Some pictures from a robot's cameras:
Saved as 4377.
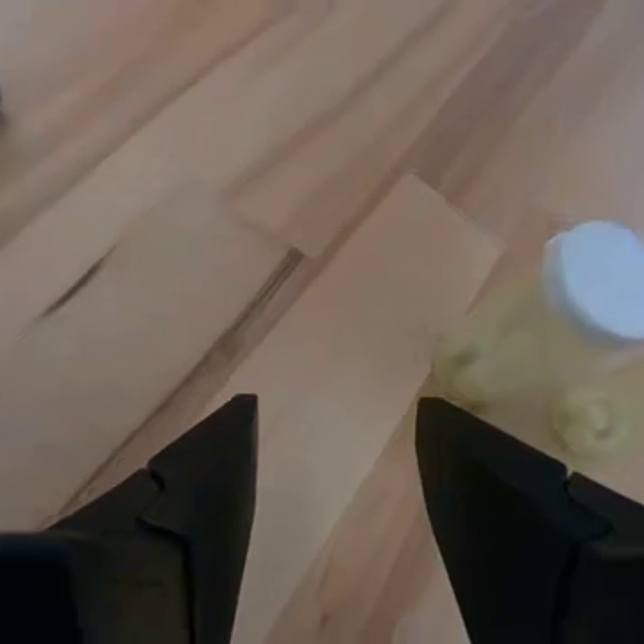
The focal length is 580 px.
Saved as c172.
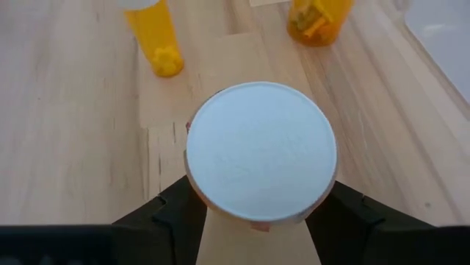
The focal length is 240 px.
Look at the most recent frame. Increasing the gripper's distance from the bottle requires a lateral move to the left.
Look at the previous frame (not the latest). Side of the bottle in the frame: right.
